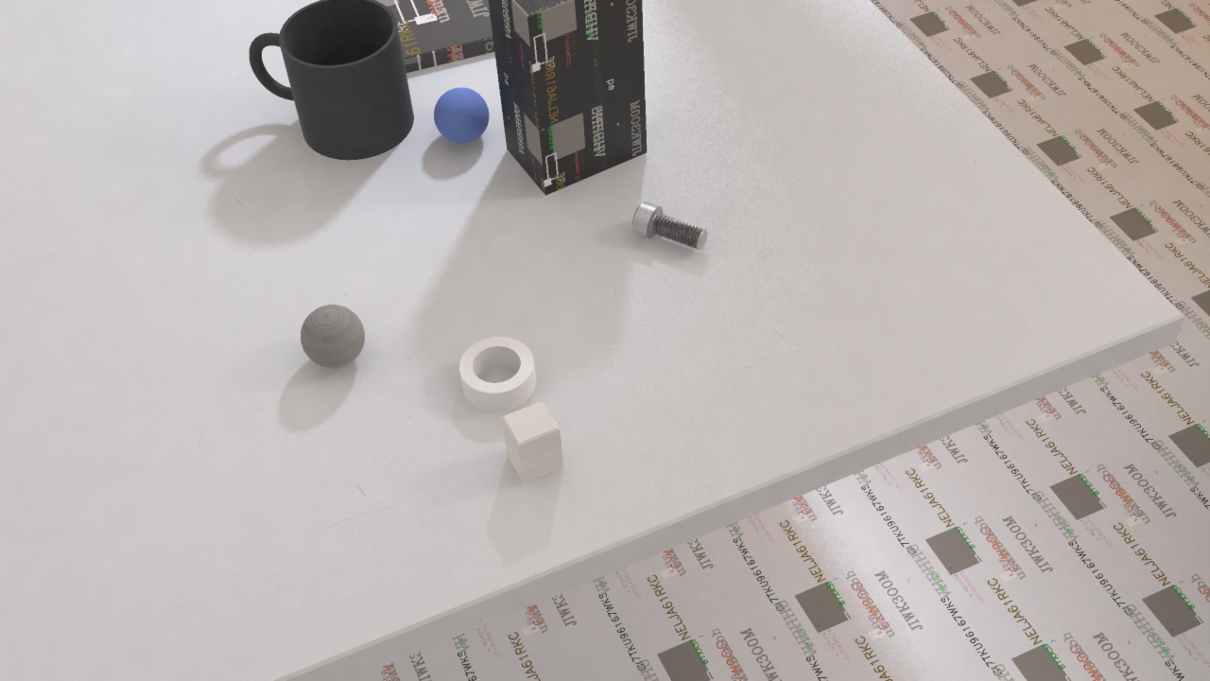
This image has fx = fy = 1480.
distance from the ball at <332, 336> to the block at <532, 442> is roughly 6.5 in
When the ball at <332, 336> and pixel <1127, 650> are compared by distance to the camera, the closer is the ball at <332, 336>.
Between the block at <532, 442> and pixel <385, 110>, the lens is nearest to the block at <532, 442>.
Looking through the camera, pixel <857, 144> is about 44.5 in away.
The depth of pixel <794, 489> is 37.0 in.
The actual distance between pixel <93, 63> and pixel <794, 489> is close to 27.9 in.
From where the picture was taken, pixel <606, 30> is about 40.6 in away.
